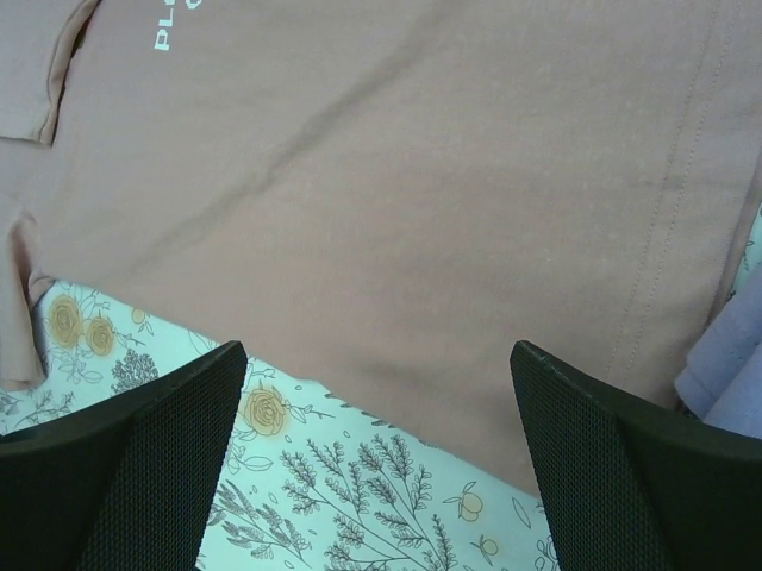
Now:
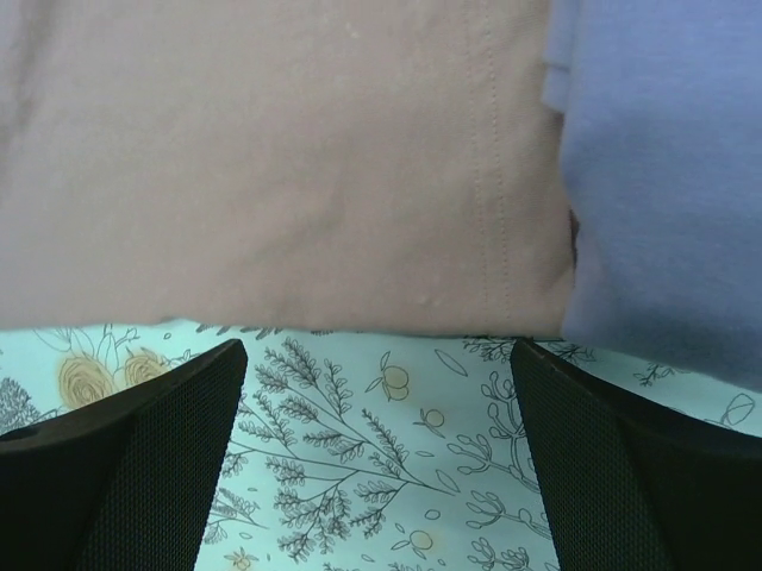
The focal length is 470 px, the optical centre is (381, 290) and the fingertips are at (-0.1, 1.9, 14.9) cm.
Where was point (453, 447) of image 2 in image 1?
out of view
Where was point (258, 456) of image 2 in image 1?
[331, 509]
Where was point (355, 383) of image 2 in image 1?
[437, 492]
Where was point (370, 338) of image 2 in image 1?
[465, 466]
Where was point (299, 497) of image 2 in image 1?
[349, 556]
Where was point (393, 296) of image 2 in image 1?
[497, 446]
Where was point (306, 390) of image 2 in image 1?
[394, 479]
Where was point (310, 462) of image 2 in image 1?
[372, 533]
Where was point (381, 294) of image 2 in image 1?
[490, 442]
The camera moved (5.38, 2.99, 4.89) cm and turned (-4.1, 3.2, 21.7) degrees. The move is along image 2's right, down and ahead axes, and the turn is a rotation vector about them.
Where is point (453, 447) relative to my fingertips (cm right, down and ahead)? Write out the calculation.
Same point in image 1: out of view, so can't triangulate
Depth ≈ 16.8 cm
Right of the camera = (x - centre x) · depth / focal length = (453 - 381) · 16.8 / 470 = 2.6 cm
Down from the camera = (y - centre y) · depth / focal length = (447 - 290) · 16.8 / 470 = 5.6 cm
From the fingertips = (right, down, depth) - fingertips = (2.6, 5.6, 16.8) - (-0.1, 1.9, 14.9) = (2.7, 3.7, 1.9) cm
Would closing now pinch that exact spot? no
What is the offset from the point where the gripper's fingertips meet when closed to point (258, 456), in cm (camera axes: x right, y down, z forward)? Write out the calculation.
Same point in image 1: (331, 509)
Lens distortion: small
With the camera's turn undone = (331, 509) rotated by (4.1, -3.2, -21.7) degrees = (383, 478)
Shift in x = 383 - 258 = 125 px
Pixels from centre = 383 - 381 = 2 px
Depth = (focal length · move right - pixels from centre · move ahead) / shift = (470 · 5.38 - 2 · 4.89) / 125 = (2528.6 - 9.78) / 125 = 2518.82 / 125 = 20.2 cm
Right of the camera = (x - centre x) · depth / focal length = (258 - 381) · 20.2 / 470 = -5.3 cm
Down from the camera = (y - centre y) · depth / focal length = (456 - 290) · 20.2 / 470 = 7.1 cm
From the fingertips = (right, down, depth) - fingertips = (-5.3, 7.1, 20.2) - (-0.1, 1.9, 14.9) = (-5.2, 5.2, 5.3) cm
Would closing now pinch that exact spot? no
